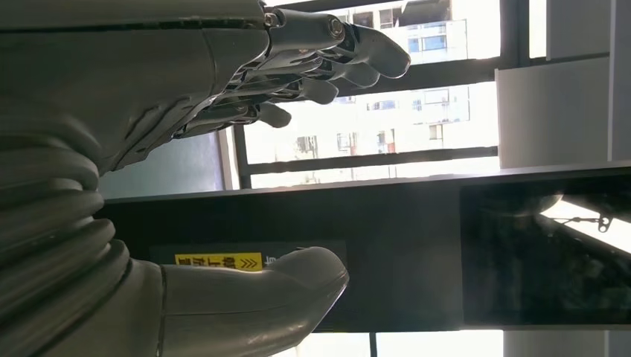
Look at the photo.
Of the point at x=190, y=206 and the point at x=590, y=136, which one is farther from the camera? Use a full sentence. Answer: In this photo, of the point at x=590, y=136 and the point at x=190, y=206, the more distant one is the point at x=590, y=136.
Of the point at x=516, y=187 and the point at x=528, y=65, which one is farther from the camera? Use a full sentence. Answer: In this photo, of the point at x=528, y=65 and the point at x=516, y=187, the more distant one is the point at x=528, y=65.
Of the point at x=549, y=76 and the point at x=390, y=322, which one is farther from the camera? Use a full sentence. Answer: In this photo, of the point at x=390, y=322 and the point at x=549, y=76, the more distant one is the point at x=549, y=76.
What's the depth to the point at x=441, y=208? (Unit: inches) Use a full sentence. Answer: The distance from the camera to the point at x=441, y=208 is 10.7 inches.
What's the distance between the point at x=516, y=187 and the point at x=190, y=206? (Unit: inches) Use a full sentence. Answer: The 3D distance between the point at x=516, y=187 and the point at x=190, y=206 comes to 11.4 inches.
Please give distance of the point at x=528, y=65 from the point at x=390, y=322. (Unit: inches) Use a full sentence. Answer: The straight-line distance between the point at x=528, y=65 and the point at x=390, y=322 is 64.6 inches.
